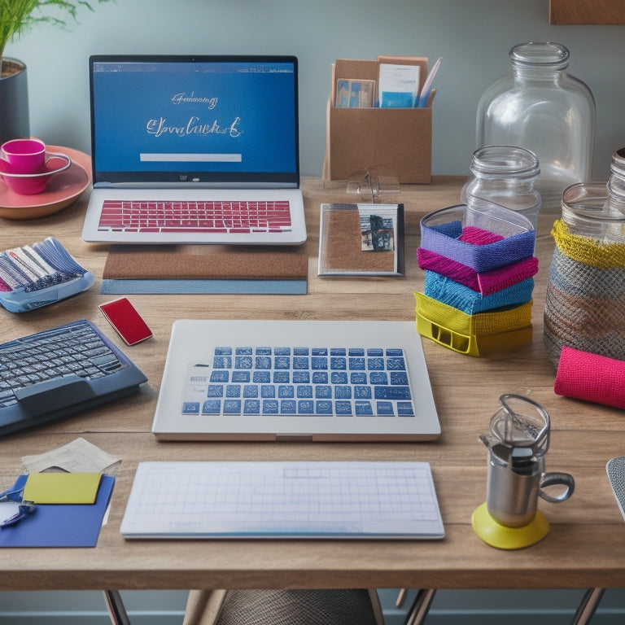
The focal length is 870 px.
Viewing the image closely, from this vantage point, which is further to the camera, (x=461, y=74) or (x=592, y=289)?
(x=461, y=74)

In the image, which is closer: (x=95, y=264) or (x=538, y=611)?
(x=95, y=264)

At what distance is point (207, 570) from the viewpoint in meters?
0.82

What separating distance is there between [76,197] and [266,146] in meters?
0.33

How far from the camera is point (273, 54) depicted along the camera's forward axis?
1.57 m

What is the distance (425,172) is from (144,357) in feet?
2.24

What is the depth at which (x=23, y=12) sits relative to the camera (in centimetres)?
149

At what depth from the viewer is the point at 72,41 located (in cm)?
166

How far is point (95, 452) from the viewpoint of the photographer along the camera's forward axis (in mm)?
965

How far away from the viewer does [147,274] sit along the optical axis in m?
1.31

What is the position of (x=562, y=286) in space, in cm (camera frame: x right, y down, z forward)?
(31, -3, 107)

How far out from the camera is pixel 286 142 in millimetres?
1479

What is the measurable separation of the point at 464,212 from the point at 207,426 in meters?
0.53

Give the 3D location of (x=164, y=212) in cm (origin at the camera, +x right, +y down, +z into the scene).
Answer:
(-24, -16, 143)

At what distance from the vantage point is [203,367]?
1083mm

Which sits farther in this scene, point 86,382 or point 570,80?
point 570,80

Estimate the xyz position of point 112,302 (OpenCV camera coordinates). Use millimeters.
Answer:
(-274, -14, 1194)

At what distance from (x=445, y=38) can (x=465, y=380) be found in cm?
82

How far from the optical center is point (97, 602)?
68.4 inches

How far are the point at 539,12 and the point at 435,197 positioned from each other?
16.6 inches

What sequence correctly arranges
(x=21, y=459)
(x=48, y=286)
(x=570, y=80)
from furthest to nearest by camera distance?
(x=570, y=80) → (x=48, y=286) → (x=21, y=459)

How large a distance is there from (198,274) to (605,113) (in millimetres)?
910

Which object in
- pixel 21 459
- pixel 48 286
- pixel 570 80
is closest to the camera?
pixel 21 459
